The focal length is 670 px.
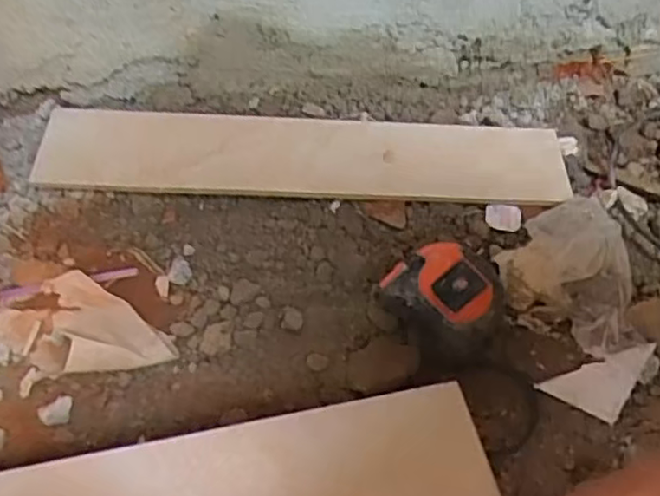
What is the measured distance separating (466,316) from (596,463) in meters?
0.137

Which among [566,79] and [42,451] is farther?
[566,79]

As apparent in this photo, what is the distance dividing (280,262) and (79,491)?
25.4 centimetres

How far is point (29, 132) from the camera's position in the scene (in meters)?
0.689

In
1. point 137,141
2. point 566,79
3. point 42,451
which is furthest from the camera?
point 566,79

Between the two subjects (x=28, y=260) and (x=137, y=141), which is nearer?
(x=28, y=260)

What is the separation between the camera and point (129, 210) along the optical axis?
61.9 centimetres

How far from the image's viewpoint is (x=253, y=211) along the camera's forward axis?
2.019ft

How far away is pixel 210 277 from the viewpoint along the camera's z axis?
0.567 metres

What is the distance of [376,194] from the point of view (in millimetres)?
625

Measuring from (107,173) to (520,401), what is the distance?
0.410 meters

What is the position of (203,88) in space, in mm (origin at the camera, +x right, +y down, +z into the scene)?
(-132, -167, 697)

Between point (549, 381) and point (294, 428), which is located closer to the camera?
point (294, 428)

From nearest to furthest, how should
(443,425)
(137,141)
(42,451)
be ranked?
(443,425) → (42,451) → (137,141)

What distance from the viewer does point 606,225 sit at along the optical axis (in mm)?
592

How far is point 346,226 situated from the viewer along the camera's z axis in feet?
2.020

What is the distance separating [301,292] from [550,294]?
0.207m

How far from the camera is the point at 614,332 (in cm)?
52.6

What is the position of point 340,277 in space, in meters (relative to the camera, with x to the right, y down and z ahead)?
(0.009, 0.026, 0.583)

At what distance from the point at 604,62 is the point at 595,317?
1.308 feet

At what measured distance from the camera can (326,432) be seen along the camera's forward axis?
0.405 meters

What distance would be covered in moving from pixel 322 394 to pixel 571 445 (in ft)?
0.607

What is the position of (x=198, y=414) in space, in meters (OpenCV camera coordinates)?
(-0.099, 0.125, 0.505)
